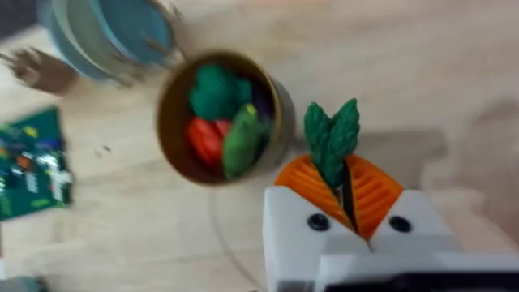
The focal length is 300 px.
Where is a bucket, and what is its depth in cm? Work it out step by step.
Pixel: (175, 114)
Opposite edges: (158, 137), (289, 96)
Size in the image = √((289 − 158)² + (137 − 96)²) = 137 px
Real size ≈ 16.9 cm
Distance from the camera = focal length × real size / size in the image = 300 × 16.9 / 137 = 37.0 cm
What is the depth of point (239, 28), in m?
0.407
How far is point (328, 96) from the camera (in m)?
0.367
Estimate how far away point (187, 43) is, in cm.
43.1
